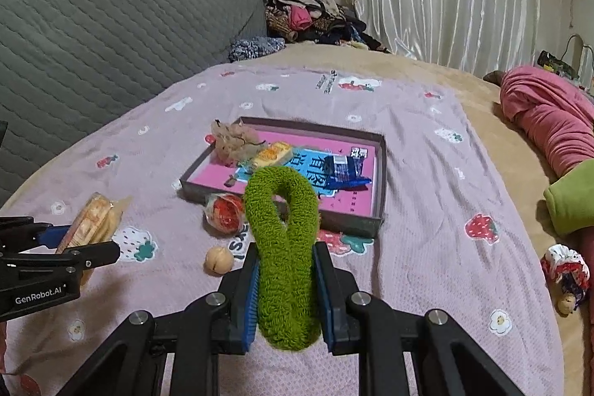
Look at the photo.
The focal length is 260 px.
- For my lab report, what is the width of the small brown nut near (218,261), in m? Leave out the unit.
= 0.033
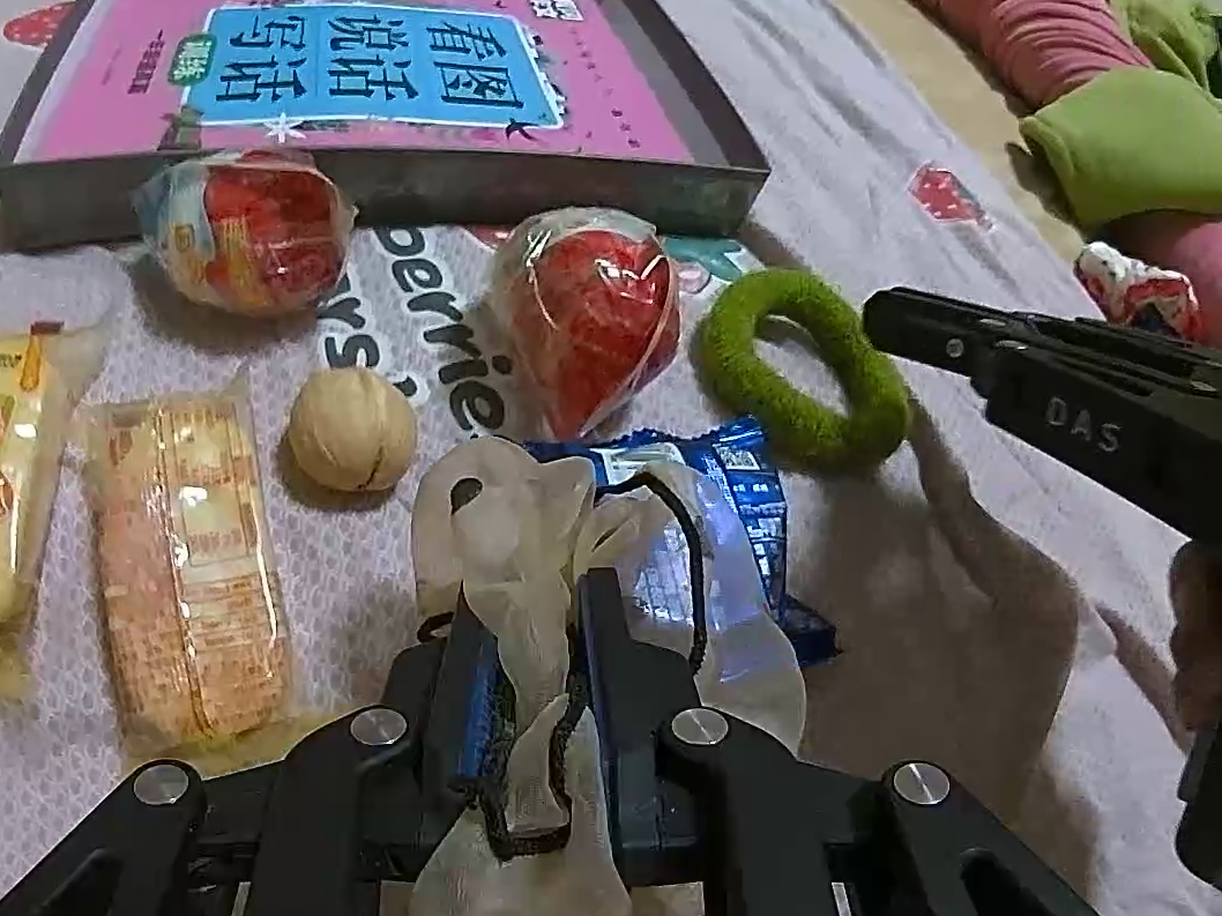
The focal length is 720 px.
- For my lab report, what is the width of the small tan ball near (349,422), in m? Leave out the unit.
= 0.032
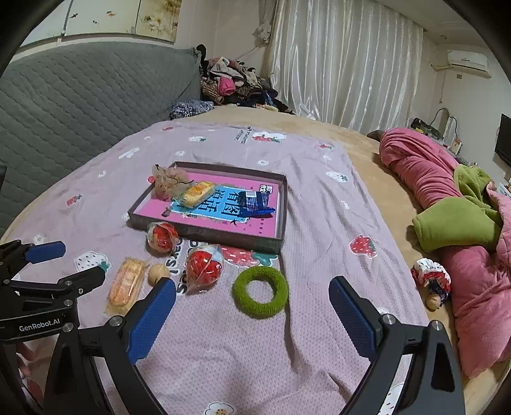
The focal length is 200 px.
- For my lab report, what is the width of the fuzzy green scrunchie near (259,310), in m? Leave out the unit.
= 0.074
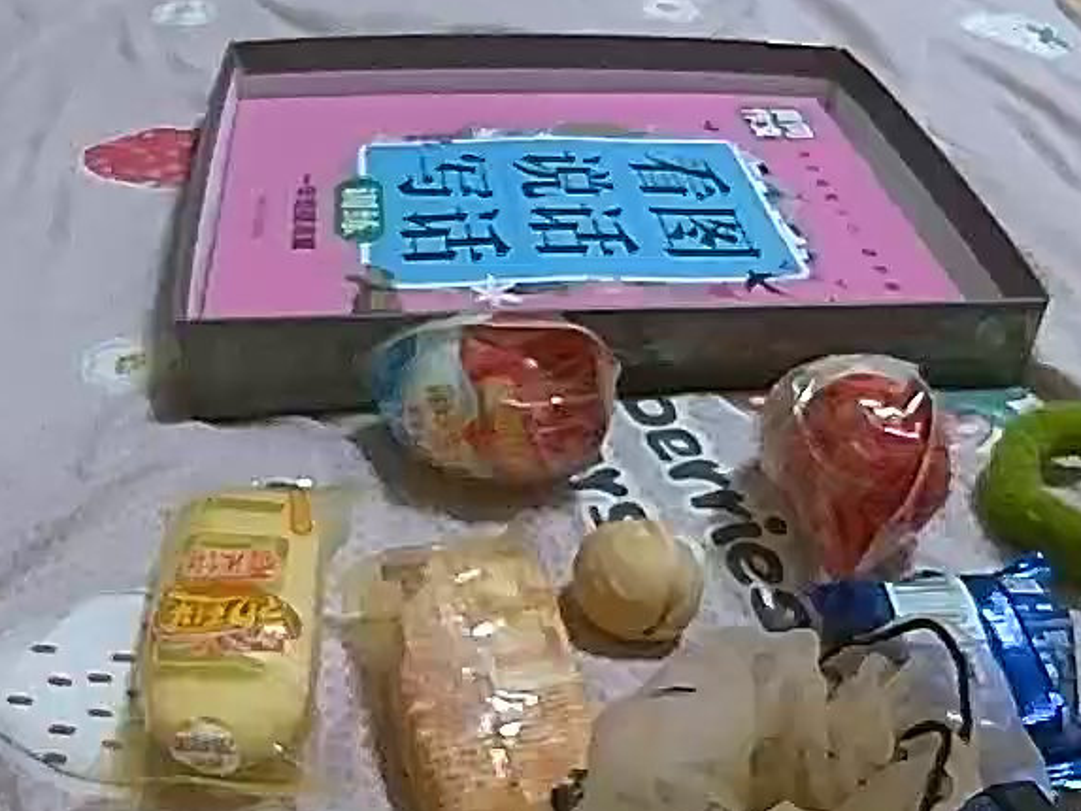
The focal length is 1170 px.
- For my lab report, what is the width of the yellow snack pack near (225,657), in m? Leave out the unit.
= 0.040
